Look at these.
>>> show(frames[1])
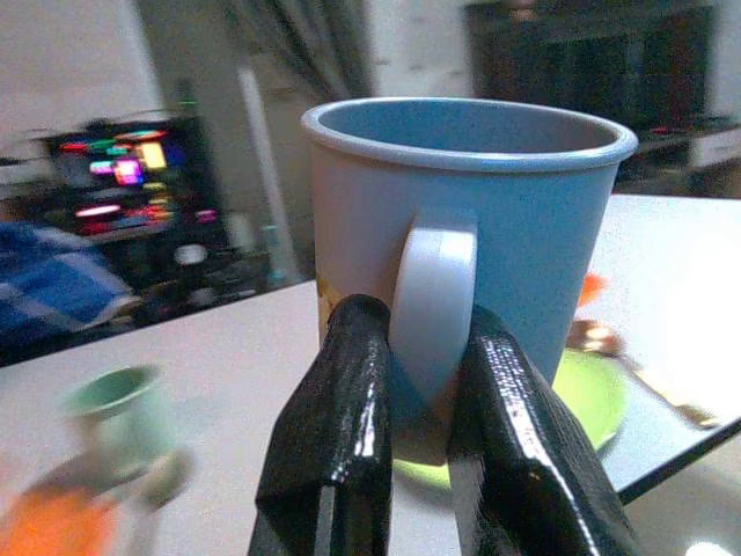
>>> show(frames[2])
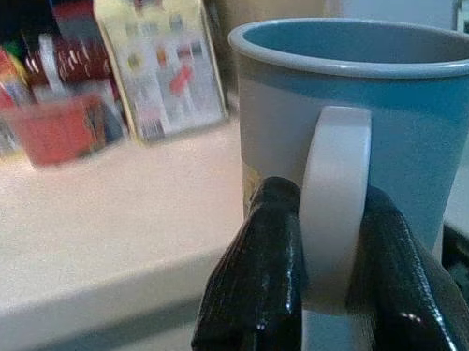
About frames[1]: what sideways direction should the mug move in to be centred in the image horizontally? Right.
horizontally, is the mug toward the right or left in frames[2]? Right.
